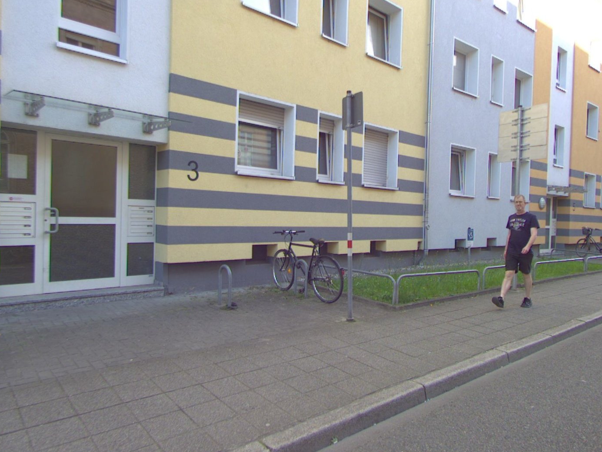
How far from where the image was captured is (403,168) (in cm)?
1032

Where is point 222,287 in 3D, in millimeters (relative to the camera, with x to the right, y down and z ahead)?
(-1326, 997, 7334)

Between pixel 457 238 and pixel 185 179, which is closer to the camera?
pixel 185 179

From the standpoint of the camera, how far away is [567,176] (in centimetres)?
1622

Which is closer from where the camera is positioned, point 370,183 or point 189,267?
point 189,267

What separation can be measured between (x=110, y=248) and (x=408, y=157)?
23.0 feet

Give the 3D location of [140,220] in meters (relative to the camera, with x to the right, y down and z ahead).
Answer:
(-2.49, -0.09, 6.70)

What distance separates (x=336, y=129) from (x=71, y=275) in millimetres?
5614

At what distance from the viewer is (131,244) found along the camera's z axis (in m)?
6.61

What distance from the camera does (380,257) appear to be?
1011cm

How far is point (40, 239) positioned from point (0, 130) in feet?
4.65

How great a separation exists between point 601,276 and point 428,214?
4.54 metres

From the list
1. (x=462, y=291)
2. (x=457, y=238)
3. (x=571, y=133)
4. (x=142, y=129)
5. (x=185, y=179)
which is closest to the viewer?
(x=142, y=129)

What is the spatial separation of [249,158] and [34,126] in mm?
3403

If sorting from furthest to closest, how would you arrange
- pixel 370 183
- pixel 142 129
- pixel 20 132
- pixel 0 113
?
pixel 370 183 > pixel 142 129 > pixel 20 132 > pixel 0 113

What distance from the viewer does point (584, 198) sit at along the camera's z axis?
1706 centimetres

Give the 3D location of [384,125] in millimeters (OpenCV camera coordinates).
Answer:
(1915, -2196, 9800)

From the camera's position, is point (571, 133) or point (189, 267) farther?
point (571, 133)

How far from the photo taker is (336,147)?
30.0 ft

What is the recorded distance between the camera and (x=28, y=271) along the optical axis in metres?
5.76

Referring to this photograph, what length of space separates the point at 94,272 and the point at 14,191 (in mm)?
1455

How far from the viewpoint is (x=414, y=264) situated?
1085 centimetres

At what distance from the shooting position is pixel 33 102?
5283 mm
